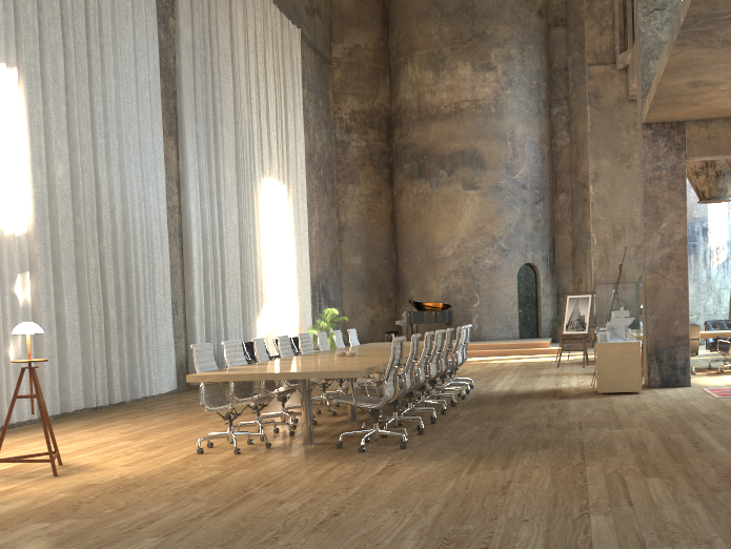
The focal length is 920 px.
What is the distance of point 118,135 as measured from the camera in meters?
14.6

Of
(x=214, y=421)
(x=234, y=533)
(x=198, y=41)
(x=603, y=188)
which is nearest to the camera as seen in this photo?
(x=234, y=533)

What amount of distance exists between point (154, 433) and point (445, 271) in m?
18.0

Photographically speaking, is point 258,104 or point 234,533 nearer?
point 234,533

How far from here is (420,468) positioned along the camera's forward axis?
7.21 meters

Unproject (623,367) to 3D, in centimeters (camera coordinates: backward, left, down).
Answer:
(-1250, -355, 128)

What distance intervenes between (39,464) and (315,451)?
2484mm

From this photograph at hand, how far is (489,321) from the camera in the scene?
2723 centimetres

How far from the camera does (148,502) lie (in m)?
6.36

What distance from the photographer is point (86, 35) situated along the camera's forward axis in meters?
14.0

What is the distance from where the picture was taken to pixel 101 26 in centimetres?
1435

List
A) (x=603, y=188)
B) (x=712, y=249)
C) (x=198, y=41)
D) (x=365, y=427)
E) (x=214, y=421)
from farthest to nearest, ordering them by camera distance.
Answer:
(x=712, y=249), (x=603, y=188), (x=198, y=41), (x=214, y=421), (x=365, y=427)

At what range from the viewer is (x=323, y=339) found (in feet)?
43.4

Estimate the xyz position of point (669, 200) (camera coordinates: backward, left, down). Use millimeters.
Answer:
(-13342, -4413, -1075)

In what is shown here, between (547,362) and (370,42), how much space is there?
13.1m

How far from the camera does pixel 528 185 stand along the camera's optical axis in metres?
27.8

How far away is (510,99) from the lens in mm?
27672

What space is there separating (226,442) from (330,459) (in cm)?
182

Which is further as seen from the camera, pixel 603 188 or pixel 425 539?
pixel 603 188

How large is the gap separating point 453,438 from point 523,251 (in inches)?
757

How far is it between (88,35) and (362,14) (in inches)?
645

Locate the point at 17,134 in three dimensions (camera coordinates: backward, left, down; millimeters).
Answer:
(-11945, 4287, -1706)
